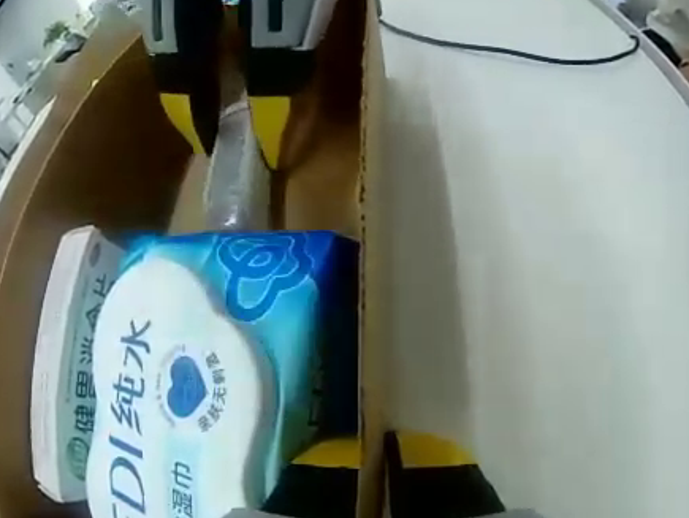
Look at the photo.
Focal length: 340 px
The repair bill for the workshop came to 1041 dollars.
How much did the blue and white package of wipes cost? Can't tell from the photo
What is the depth value of the point at <561, 156>? (Unit: metres) 0.152 m.
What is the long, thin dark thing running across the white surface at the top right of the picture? A black cable
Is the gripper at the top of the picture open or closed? The gripper at the top is open, with a gap between its fingertips.
Tell me whether the point at <564, 298> is closer to the camera than the point at <434, 16>. Return a boolean. True
Is the camera more than 0.2 m away from the point at <149, 320>? Return a boolean. False
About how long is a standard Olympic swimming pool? 50 metres
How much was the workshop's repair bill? 1041 dollars
